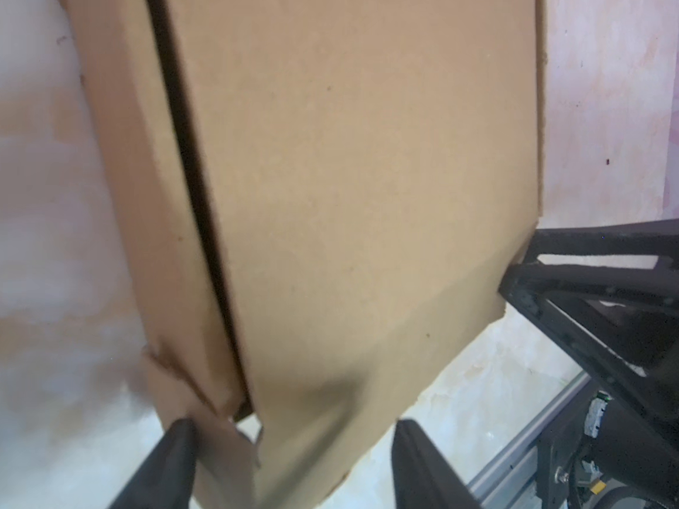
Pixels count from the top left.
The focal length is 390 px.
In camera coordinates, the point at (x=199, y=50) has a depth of 64 millimetres.
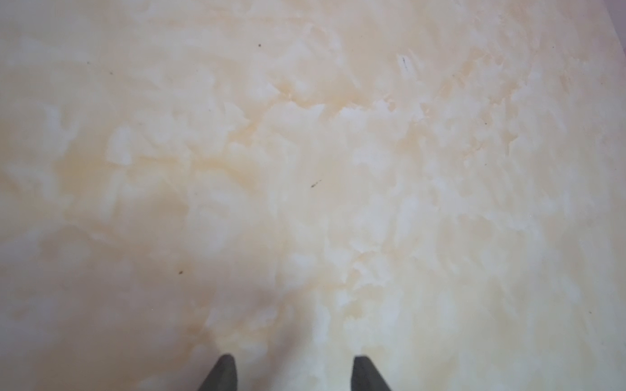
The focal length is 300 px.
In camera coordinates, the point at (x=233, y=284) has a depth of 103 millimetres.
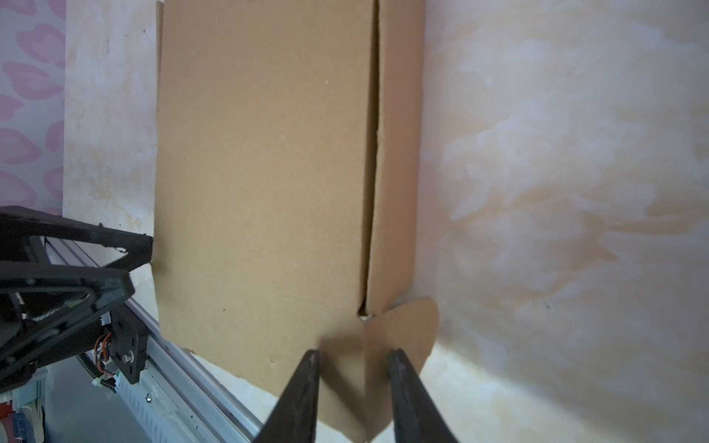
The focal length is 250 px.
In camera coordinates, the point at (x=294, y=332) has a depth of 103 millimetres.
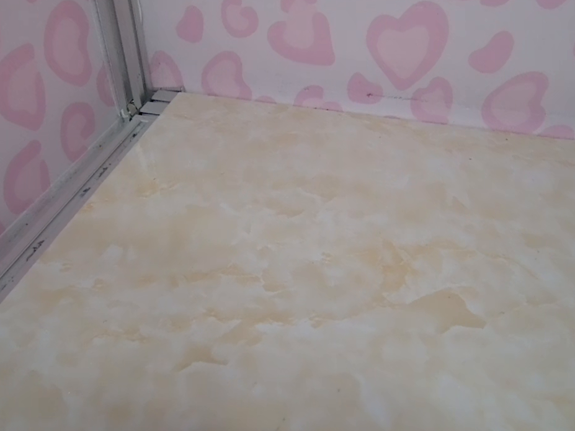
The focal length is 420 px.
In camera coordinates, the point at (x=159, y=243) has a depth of 286 millimetres.
